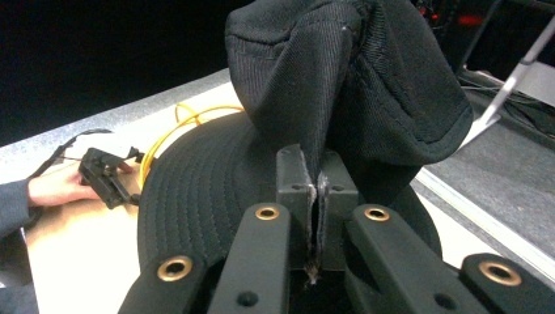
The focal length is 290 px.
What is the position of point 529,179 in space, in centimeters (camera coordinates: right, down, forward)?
(123.7, 11.4, 138.3)

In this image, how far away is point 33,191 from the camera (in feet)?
1.51

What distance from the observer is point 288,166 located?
0.305 ft

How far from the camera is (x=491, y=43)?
5.968ft

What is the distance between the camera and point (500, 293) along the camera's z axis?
0.168 feet

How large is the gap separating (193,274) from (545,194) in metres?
1.80

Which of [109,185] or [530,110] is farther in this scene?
[530,110]

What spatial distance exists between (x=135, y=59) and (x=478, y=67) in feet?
7.12

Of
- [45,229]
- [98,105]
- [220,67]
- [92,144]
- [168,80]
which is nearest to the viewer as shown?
[92,144]

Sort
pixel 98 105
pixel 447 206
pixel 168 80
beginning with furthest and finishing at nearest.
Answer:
pixel 168 80 → pixel 98 105 → pixel 447 206

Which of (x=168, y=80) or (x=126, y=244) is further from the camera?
(x=168, y=80)

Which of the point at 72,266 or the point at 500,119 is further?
the point at 500,119

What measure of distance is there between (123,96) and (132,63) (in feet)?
0.63

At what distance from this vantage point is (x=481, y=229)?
1197 mm

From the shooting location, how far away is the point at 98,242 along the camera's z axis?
18.70 inches

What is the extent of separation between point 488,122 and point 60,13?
7.092ft

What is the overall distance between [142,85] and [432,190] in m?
1.59

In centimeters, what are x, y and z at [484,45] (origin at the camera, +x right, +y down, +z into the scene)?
(136.2, -73.1, 184.9)

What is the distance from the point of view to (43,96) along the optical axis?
128.9 centimetres

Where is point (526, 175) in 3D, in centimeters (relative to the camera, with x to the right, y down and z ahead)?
(123.9, 9.6, 140.0)

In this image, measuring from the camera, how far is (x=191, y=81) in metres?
1.71

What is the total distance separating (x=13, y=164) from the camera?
123.2cm

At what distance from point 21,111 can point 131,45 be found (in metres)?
0.57
